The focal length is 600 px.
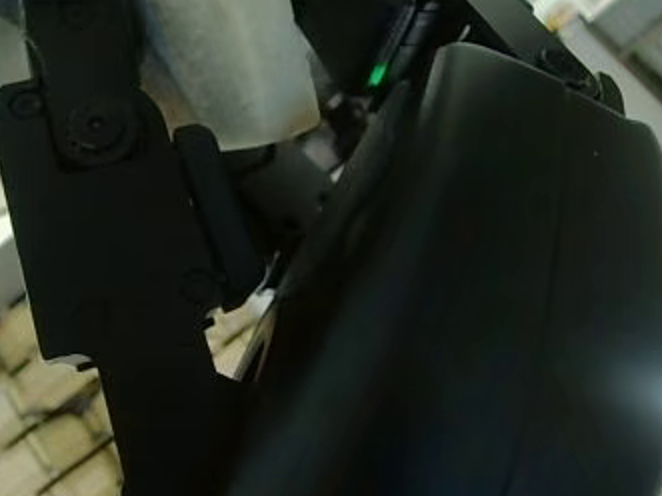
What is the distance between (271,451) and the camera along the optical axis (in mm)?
63

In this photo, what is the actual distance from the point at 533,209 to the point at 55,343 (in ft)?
0.184

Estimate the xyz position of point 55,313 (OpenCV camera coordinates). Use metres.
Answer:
(-0.033, 0.008, 0.069)

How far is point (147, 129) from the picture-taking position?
2.98 inches

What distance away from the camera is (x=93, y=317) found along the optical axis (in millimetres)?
70

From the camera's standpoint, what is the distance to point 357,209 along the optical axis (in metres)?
0.070

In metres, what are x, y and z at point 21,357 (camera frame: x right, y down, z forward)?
(-1.548, 0.551, 2.912)

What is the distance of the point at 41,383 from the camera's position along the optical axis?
290.6 cm

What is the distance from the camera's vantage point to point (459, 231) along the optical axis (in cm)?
6.4

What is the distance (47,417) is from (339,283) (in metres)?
3.254

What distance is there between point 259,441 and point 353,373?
0.044 feet

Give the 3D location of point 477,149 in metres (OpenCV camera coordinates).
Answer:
(0.016, -0.011, 0.069)

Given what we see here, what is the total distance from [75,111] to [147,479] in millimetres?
45

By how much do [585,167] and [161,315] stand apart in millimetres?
53

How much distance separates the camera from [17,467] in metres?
2.826

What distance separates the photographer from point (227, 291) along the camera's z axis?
0.077 m

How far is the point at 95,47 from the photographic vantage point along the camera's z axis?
7.6 centimetres
